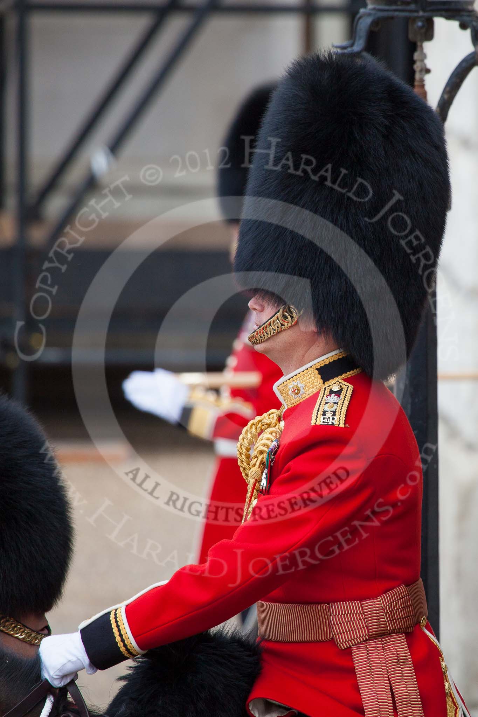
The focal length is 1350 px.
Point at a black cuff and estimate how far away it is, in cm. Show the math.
Position in the image: (106, 640)
Edge pixels: (104, 613), (110, 667)
Span in the image = √((110 - 104)² + (667 - 613)²) = 54 px
Actual span ≈ 6.7 cm
Depth = focal length · actual span / span in the image = 1350 · 6.7 / 54 = 167.5 cm
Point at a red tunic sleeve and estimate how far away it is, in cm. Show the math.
Position in the image: (249, 553)
Edge pixels: (99, 667), (363, 458)
Span in the image = √((363 - 99)² + (667 - 458)²) = 337 px
Actual span ≈ 41.6 cm
Depth = focal length · actual span / span in the image = 1350 · 41.6 / 337 = 166.6 cm
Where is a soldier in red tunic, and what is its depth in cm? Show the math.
Position in the image: (241, 359)
Edge pixels: (202, 560), (259, 86)
Span in the image = √((259 - 202)² + (560 - 86)²) = 477 px
Actual span ≈ 100.3 cm
Depth = focal length · actual span / span in the image = 1350 · 100.3 / 477 = 283.9 cm
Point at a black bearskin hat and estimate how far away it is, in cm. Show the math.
Position in the image: (358, 198)
Edge pixels: (334, 54), (369, 373)
Span in the image = √((369 - 334)² + (373 - 54)²) = 321 px
Actual span ≈ 42.7 cm
Depth = focal length · actual span / span in the image = 1350 · 42.7 / 321 = 179.6 cm
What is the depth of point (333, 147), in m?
1.792
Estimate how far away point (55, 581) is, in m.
1.837
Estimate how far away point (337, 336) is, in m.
1.778
